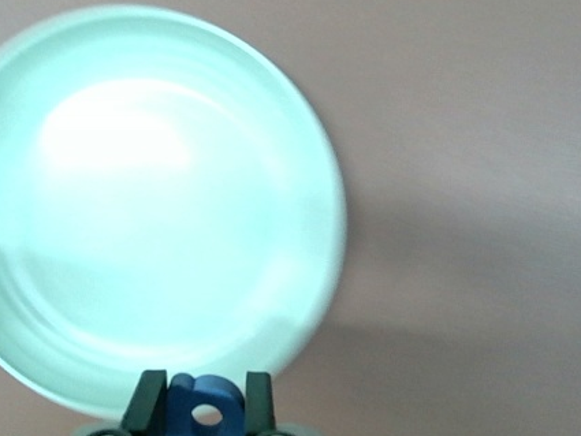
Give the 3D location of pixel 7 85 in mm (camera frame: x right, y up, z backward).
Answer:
(-137, 65, -244)

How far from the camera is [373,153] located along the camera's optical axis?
278mm

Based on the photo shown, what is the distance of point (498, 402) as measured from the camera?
29.8 cm

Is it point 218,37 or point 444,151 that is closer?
point 218,37

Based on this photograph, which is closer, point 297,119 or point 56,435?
point 297,119

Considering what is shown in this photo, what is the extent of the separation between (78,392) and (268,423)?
171 millimetres

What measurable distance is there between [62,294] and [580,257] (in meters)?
0.273

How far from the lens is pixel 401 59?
0.273m

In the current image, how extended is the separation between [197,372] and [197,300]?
37mm

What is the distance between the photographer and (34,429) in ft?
0.926

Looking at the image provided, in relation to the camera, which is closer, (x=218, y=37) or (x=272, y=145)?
(x=218, y=37)

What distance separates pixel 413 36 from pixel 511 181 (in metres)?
0.090

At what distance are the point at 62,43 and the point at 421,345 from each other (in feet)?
0.783

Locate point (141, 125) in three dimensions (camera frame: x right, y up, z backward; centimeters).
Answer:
(-7.6, 4.7, -26.3)

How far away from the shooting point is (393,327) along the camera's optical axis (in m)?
0.289

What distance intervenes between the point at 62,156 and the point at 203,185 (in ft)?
0.243

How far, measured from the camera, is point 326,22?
10.57 inches

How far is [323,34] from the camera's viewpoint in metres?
0.269

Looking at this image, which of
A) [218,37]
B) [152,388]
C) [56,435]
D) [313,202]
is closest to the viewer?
[152,388]

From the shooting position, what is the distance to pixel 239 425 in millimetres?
144

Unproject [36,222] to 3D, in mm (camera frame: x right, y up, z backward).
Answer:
(-132, -2, -263)

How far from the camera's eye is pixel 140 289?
10.73 inches

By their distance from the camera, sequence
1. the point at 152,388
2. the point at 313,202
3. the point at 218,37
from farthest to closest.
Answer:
the point at 313,202 → the point at 218,37 → the point at 152,388
